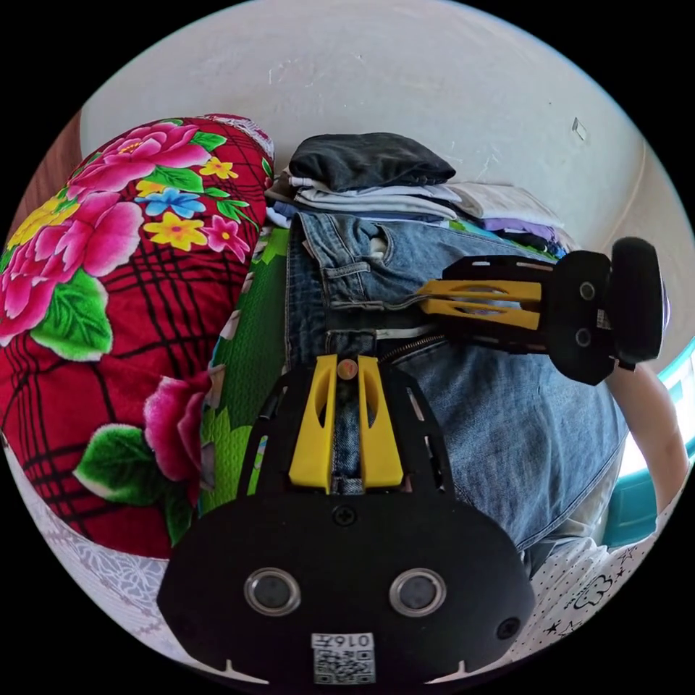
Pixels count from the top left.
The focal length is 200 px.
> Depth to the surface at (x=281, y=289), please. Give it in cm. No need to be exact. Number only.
30
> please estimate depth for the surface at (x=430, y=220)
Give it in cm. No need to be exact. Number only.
44
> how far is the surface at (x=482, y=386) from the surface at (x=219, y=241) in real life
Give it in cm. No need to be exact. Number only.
40
